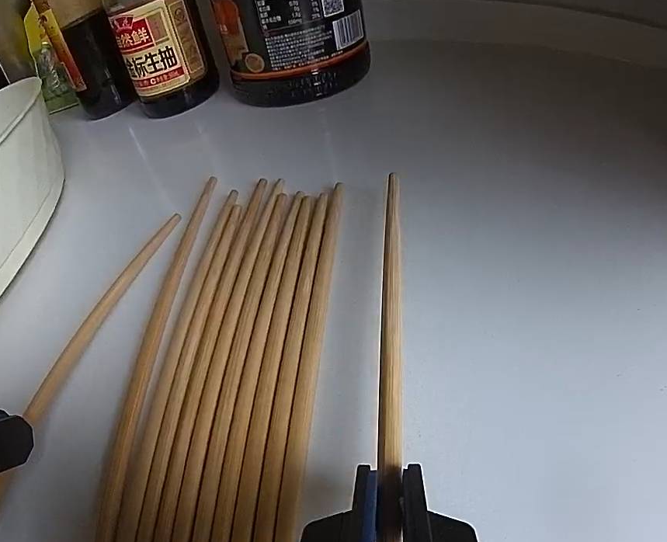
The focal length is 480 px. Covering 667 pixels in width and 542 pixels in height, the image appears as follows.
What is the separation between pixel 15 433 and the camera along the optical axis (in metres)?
0.143

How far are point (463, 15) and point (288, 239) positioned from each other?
273 millimetres

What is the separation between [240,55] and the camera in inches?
11.74

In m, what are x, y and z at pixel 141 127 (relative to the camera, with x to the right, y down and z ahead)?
(-0.156, -0.122, 0.357)

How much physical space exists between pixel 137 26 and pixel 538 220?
294 millimetres

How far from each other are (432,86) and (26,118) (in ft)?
0.858

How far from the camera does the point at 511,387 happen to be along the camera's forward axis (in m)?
0.151

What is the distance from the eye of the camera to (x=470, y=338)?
0.167 metres

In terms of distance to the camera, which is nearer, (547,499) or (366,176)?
(547,499)

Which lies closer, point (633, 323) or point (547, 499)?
point (547, 499)

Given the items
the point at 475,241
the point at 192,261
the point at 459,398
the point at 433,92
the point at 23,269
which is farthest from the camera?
the point at 433,92

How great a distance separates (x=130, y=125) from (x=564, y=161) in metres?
0.327

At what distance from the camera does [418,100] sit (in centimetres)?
29.6

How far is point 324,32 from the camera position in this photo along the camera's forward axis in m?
0.283

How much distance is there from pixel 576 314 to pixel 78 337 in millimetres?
220

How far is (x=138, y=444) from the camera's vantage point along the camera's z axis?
160 millimetres

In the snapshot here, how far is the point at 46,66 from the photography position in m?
0.441

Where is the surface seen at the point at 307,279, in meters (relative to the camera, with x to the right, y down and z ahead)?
(-0.011, 0.004, 0.197)

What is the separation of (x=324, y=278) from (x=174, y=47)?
0.238 meters

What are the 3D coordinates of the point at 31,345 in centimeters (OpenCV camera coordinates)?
(-16.0, 2.9, 21.3)

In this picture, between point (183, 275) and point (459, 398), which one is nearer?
point (459, 398)

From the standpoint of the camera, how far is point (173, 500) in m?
0.141

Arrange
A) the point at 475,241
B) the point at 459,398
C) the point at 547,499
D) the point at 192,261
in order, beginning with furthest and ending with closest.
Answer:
the point at 192,261 > the point at 475,241 > the point at 459,398 > the point at 547,499
